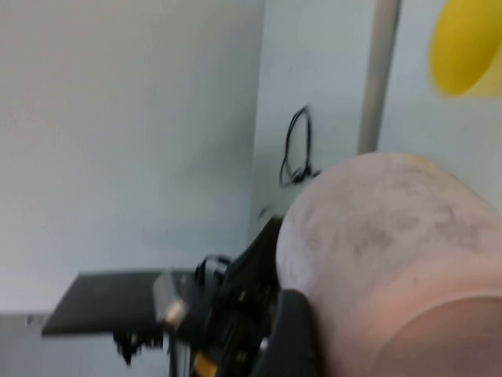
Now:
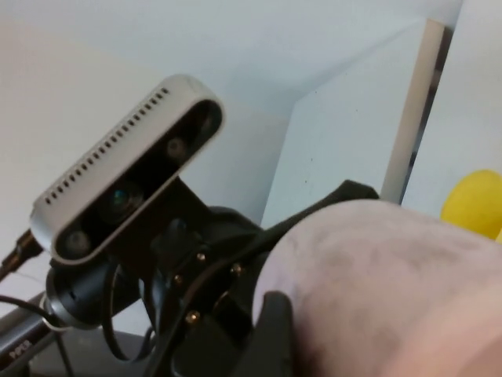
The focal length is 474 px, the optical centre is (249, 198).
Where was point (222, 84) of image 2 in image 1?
out of view
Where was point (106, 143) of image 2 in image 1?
moved
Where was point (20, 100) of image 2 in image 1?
out of view
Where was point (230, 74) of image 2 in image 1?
out of view
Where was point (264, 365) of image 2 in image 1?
on the gripper
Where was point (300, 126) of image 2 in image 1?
[272, 13]
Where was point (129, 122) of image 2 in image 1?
moved
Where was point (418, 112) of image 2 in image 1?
out of view
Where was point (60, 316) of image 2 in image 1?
moved
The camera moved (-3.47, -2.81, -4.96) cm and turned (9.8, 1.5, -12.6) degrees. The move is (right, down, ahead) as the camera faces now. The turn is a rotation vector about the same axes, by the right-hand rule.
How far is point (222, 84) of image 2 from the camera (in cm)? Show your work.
Same point in image 1: out of view, so can't triangulate
Depth ≈ 127.1 cm
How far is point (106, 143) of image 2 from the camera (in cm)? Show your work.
Same point in image 1: it moved, so can't triangulate
Depth ≈ 20.4 cm
